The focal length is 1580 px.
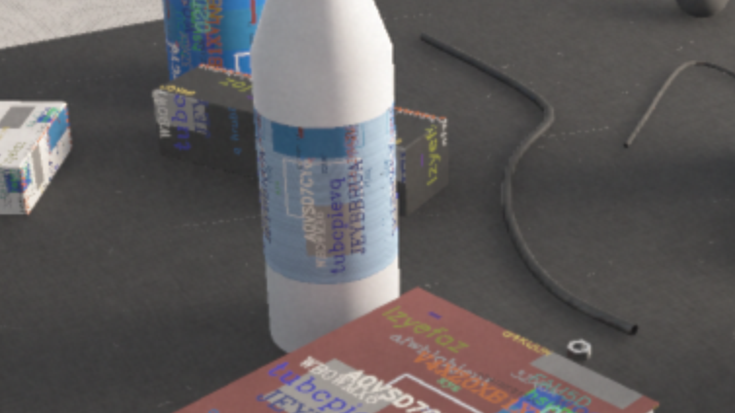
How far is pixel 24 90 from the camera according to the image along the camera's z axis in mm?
1008

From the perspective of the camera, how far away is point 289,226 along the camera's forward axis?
0.69m

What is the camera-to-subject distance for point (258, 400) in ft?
2.11

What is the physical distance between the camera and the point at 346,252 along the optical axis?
27.27 inches

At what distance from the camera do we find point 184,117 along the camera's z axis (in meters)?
0.90
